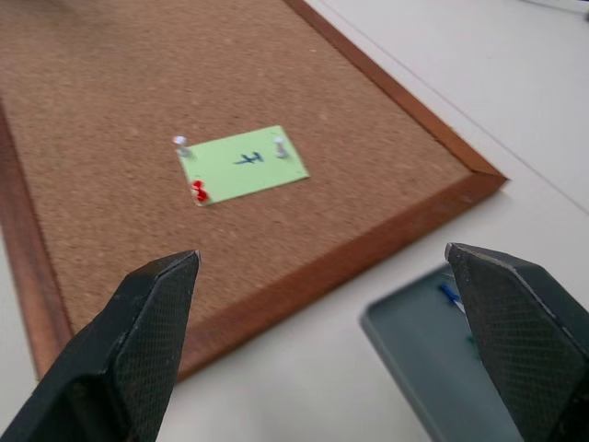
range to the spot at column 264, row 270	20.3cm.
the spot at column 149, row 248 distance from viewpoint	20.3cm.
distance between the spot at column 397, row 312 and the spot at column 329, row 157	11.2cm.
camera range to the spot at column 397, row 312	20.6cm.
the spot at column 329, row 157 vs the spot at column 81, row 18 nearer	The spot at column 329, row 157.
depth at the spot at column 317, row 308	20.4cm.
range the spot at column 149, row 248 to the spot at column 203, row 151	7.7cm.
distance from camera to the spot at column 203, row 151	24.4cm.
